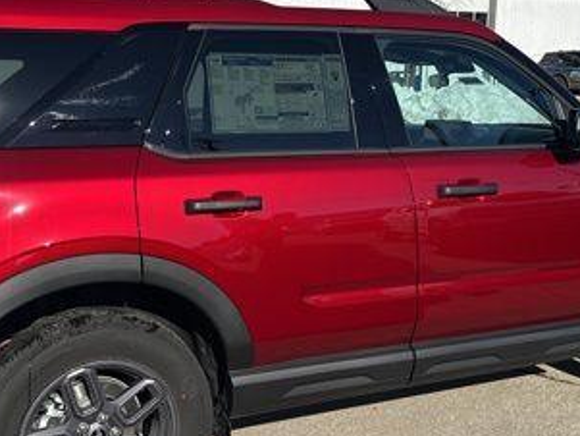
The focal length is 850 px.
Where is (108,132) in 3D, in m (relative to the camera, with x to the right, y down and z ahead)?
(-0.62, -0.29, 2.90)

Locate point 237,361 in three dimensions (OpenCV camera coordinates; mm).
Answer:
(-189, 519, 3118)

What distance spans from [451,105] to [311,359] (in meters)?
1.27

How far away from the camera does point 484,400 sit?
4221mm

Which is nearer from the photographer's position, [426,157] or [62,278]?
[62,278]

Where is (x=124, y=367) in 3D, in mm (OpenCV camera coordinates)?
(-566, 508, 2932)

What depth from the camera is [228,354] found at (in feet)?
10.1

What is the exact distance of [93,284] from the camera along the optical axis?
9.35 feet

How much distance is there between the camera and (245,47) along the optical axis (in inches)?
124

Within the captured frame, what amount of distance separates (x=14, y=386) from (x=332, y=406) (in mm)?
1778

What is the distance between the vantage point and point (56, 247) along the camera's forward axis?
8.98 ft

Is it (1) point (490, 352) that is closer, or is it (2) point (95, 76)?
(2) point (95, 76)

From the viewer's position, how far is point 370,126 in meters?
3.30

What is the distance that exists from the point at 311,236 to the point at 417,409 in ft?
4.65

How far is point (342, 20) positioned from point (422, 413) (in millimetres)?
1891

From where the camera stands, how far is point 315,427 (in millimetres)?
3924

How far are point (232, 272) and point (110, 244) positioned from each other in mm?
442

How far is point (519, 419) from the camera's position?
4.02 meters

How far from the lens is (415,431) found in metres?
3.88

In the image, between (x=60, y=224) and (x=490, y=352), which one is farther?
(x=490, y=352)

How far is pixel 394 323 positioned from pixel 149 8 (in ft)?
4.95
